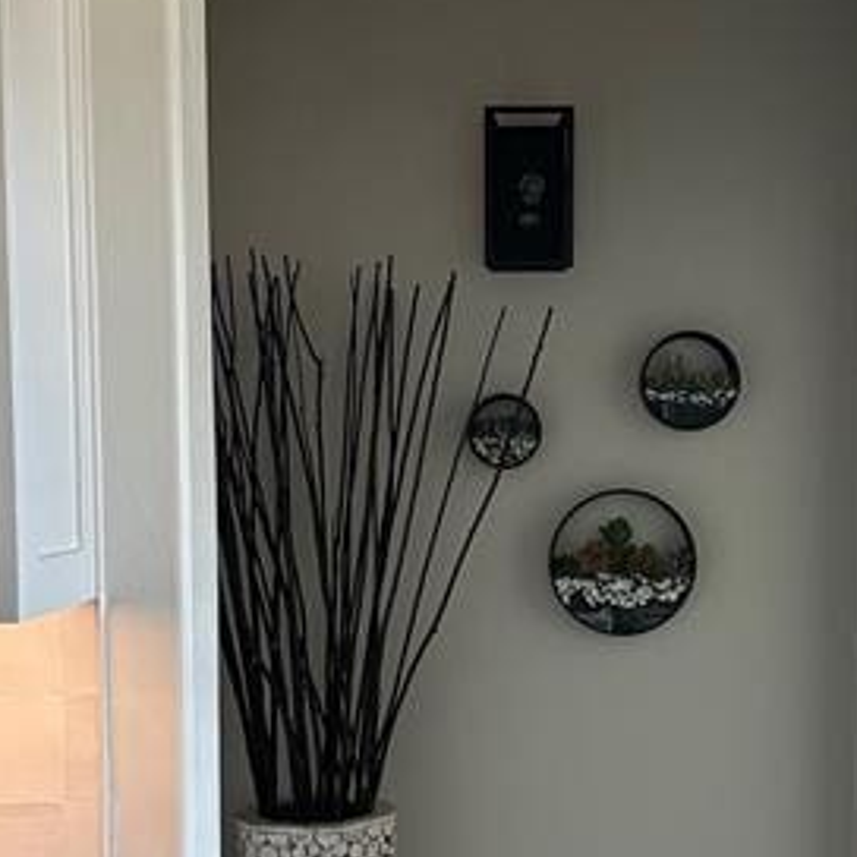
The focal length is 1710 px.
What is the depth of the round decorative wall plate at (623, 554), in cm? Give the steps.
Opposite edges: (546, 562), (699, 562)
Physical size ~ 30.6 cm
Size in the image = 699 - 546 = 153 px
Distance from the camera = focal length * physical size / size in the image = 1710 * 30.6 / 153 = 342.0 cm
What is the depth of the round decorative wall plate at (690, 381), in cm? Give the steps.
Opposite edges: (636, 381), (743, 381)
Physical size ~ 21.4 cm
Size in the image = 743 - 636 = 107 px
Distance from the camera = focal length * physical size / size in the image = 1710 * 21.4 / 107 = 342.0 cm
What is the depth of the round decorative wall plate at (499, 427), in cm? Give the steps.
Opposite edges: (504, 391), (504, 473)
Physical size ~ 16.3 cm
Size in the image = 473 - 391 = 82 px
Distance from the camera = focal length * physical size / size in the image = 1710 * 16.3 / 82 = 339.9 cm
